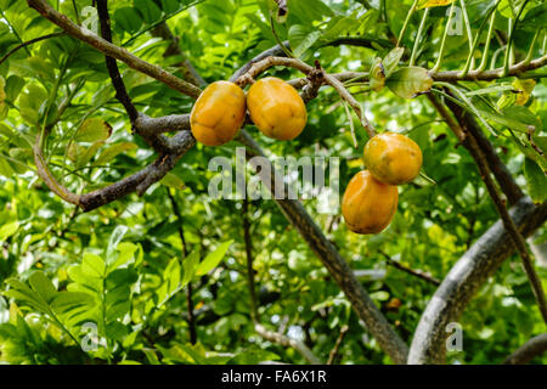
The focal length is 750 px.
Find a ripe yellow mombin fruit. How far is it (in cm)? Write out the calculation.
Pixel: (218, 113)
Endpoints: (202, 142), (235, 84)
Size in the image = √((235 - 202)² + (142 - 84)²) = 67 px
Real size ≈ 5.2 cm
Depth = focal length · real size / size in the image = 750 · 5.2 / 67 = 58.2 cm
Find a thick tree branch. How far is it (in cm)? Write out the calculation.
Pixel: (140, 175)
Endpoints: (84, 209), (195, 141)
Size in the image = √((195 - 84)² + (209 - 141)²) = 130 px
Real size ≈ 11.4 cm
Depth = focal length · real size / size in the image = 750 · 11.4 / 130 = 65.8 cm
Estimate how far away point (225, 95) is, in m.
0.585
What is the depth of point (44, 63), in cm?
73.2
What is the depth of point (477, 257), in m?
0.948
